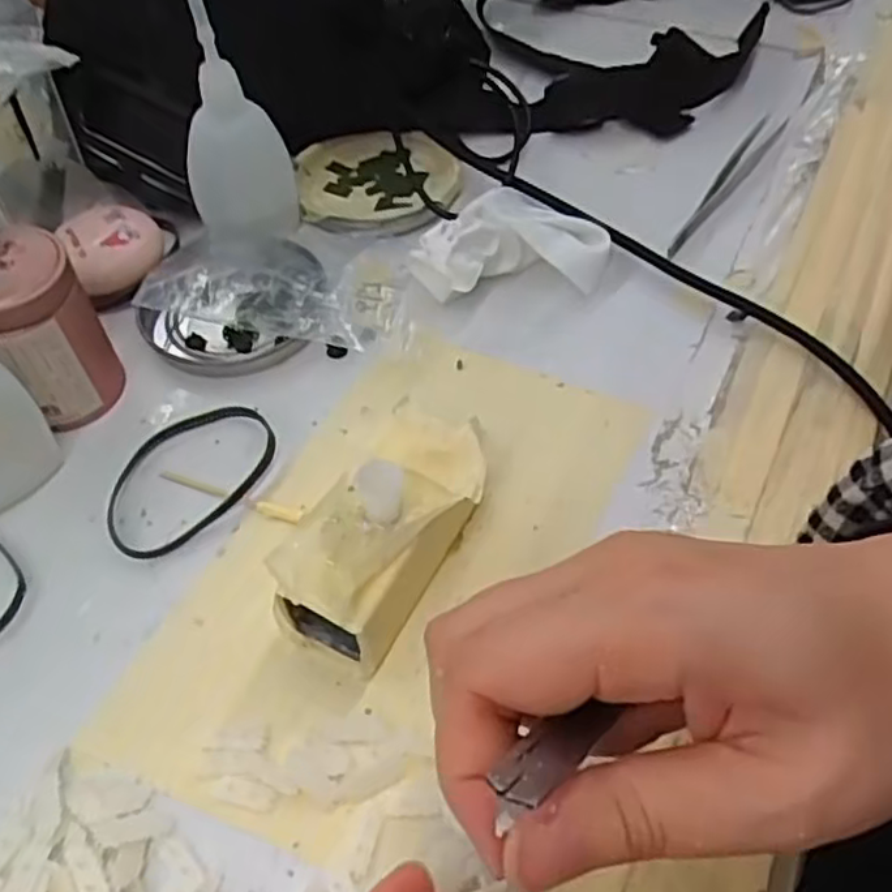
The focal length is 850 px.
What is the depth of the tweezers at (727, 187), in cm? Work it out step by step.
Edge pixels: (781, 119), (671, 258)
True size across the view: about 8.6 cm
Size in the image = sqrt((781 - 671)^2 + (258 - 119)^2) = 177 px
Distance = focal length * true size / size in the image = 850 * 8.6 / 177 = 41.3 cm
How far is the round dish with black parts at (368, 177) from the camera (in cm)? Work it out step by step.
Edge pixels: (297, 182), (463, 182)
True size across the view: about 8.0 cm
Size in the image = 463 - 297 = 166 px
Distance = focal length * true size / size in the image = 850 * 8.0 / 166 = 41.0 cm
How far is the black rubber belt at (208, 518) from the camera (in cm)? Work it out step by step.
Edge pixels: (108, 536), (265, 419)
True size across the view: about 7.2 cm
Size in the image = sqrt((265 - 108)^2 + (536 - 419)^2) = 196 px
Distance = focal length * true size / size in the image = 850 * 7.2 / 196 = 31.2 cm
